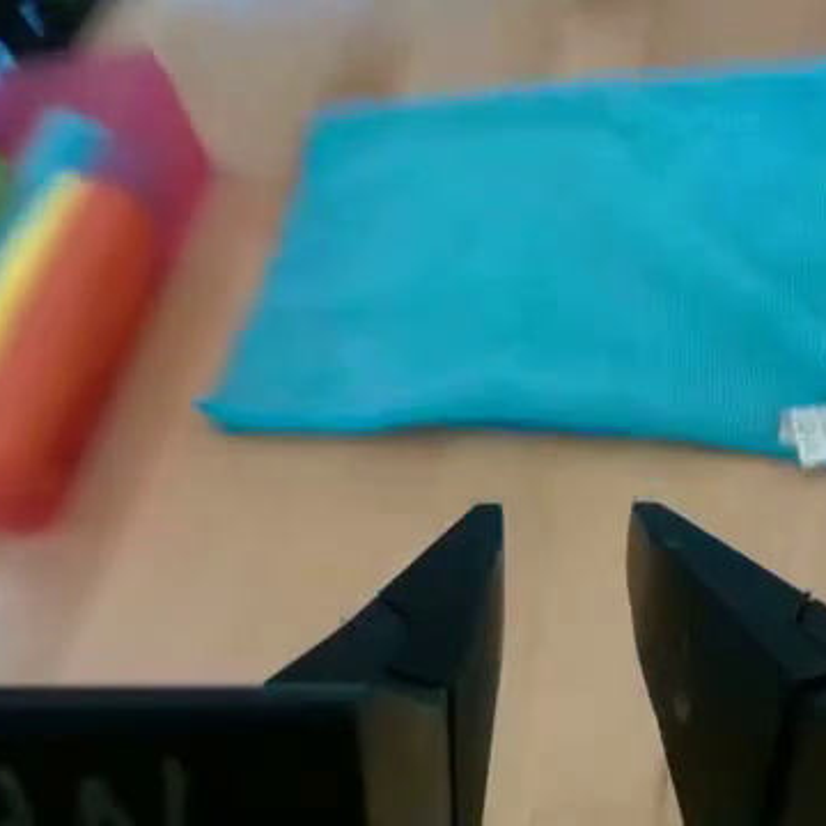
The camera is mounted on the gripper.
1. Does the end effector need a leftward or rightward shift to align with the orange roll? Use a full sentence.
In this image, the orange roll sits on the gripper's left.
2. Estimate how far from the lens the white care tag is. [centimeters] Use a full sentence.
The distance from the camera to the white care tag comes out to 25.6cm.
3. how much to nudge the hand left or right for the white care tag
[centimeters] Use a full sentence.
The side offset from the fingertips to the white care tag works out to 10.4cm right.
